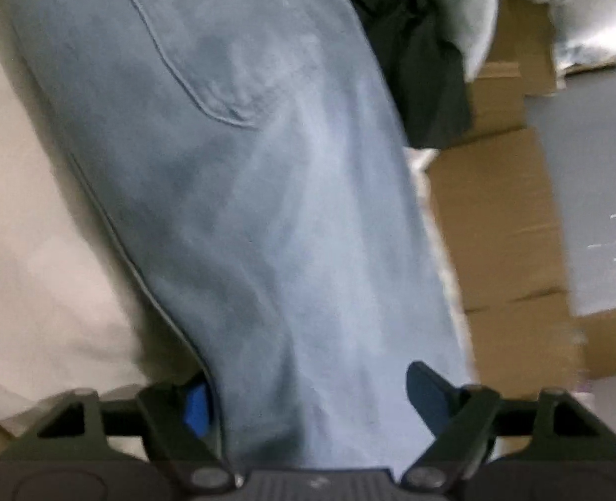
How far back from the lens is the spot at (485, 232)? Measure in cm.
67.0cm
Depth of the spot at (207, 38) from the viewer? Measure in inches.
6.0in
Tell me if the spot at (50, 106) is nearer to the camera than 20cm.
yes
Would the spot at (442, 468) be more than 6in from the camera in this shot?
no
